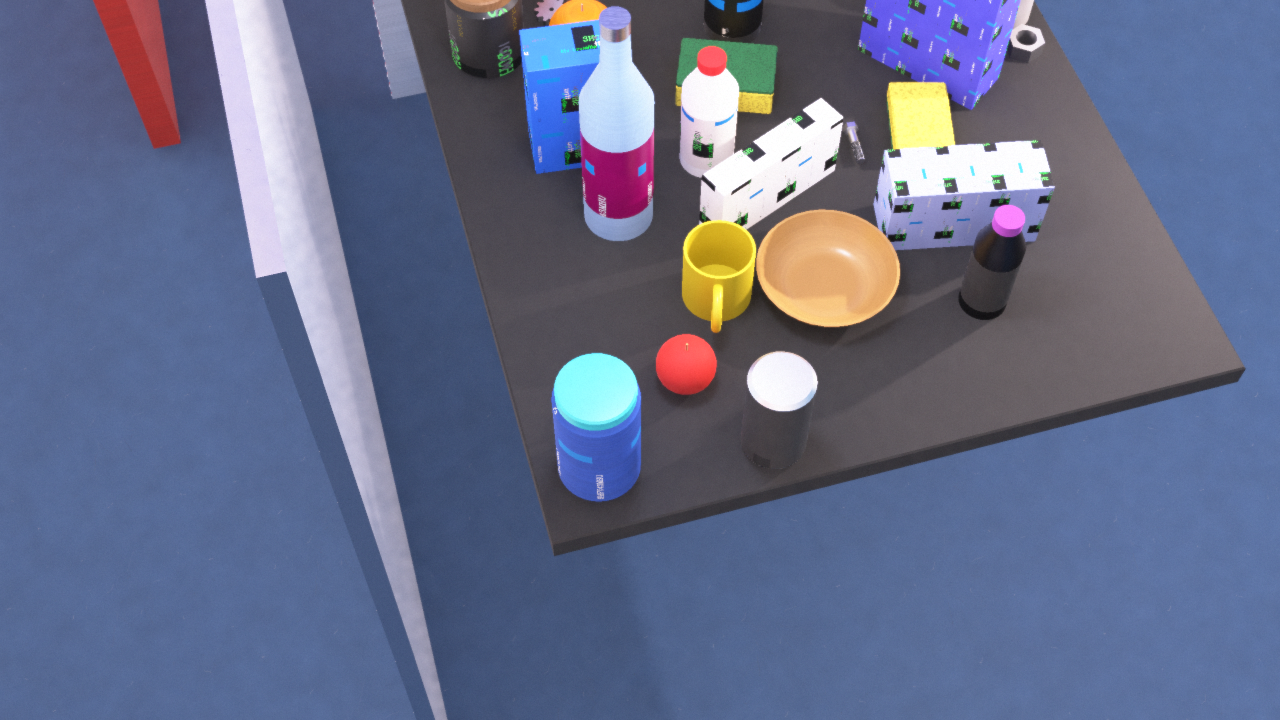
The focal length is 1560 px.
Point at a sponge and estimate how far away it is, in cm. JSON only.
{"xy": [919, 115], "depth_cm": 175.9}
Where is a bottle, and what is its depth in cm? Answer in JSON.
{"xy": [617, 137], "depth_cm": 155.2}
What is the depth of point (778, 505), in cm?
243.0
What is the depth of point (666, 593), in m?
2.351
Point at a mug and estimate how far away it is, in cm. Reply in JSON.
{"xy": [718, 258], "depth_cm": 166.7}
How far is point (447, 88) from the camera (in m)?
1.816
